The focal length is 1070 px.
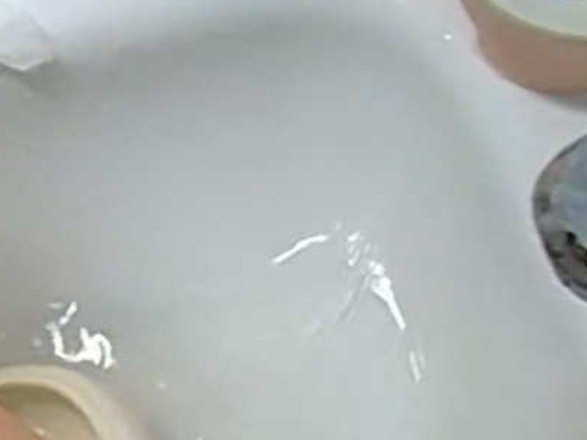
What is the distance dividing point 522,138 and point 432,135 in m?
0.042

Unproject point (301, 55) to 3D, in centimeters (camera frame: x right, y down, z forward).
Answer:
(0.3, -6.7, 43.1)

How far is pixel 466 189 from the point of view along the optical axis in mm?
418

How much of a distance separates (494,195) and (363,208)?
0.060 meters

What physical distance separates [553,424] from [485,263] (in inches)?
2.61

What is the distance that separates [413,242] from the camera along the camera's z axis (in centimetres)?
43.8

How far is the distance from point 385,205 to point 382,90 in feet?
0.157

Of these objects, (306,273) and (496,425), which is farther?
(306,273)

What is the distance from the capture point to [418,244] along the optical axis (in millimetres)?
436

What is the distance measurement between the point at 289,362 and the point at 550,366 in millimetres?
112

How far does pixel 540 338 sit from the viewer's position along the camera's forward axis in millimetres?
393

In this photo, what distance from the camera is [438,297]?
0.431m

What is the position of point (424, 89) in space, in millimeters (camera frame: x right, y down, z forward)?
(52, -52, 422)

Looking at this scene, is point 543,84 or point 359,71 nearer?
point 543,84

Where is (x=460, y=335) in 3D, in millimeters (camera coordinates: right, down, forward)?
(65, 45, 421)

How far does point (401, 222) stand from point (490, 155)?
5.1cm

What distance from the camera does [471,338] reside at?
0.418m

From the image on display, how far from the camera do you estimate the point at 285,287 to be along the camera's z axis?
44.9 cm

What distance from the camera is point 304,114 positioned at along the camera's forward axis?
43.7 centimetres

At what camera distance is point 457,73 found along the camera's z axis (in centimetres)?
40.8

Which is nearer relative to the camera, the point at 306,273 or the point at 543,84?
the point at 543,84
